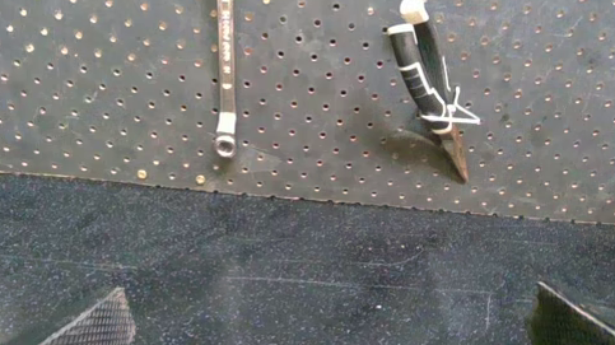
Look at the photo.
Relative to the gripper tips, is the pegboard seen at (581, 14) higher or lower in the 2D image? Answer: Higher.
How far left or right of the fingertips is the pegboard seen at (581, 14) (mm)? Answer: Right by 180 mm.
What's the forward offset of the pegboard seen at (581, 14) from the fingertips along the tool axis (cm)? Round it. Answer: 27 cm.
